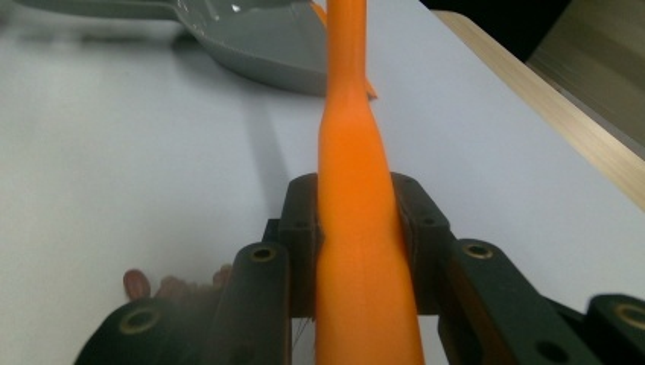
[INFO] the surface at (227, 207) z distance from camera (cm): 17.3
[INFO] less depth (the surface at (206, 168) vs the surface at (335, 321)): surface at (335, 321)
[INFO] the surface at (311, 254) vs the surface at (134, 228) farther: surface at (134, 228)
